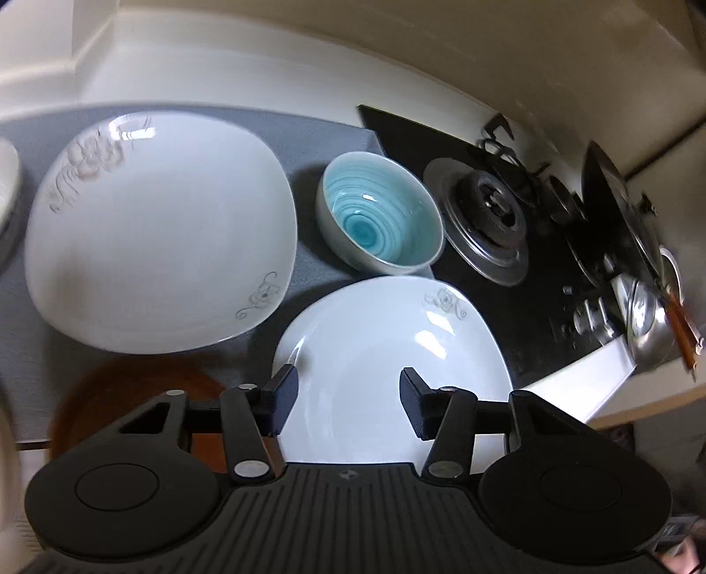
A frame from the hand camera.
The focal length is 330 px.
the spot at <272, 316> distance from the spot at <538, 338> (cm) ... 34.9
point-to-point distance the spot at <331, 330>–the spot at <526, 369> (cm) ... 26.4
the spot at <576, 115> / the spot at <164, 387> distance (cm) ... 90.8
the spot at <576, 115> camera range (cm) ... 57.0
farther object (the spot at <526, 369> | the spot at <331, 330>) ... spot at <526, 369>
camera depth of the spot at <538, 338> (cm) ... 39.1
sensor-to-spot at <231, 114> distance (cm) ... 28.0
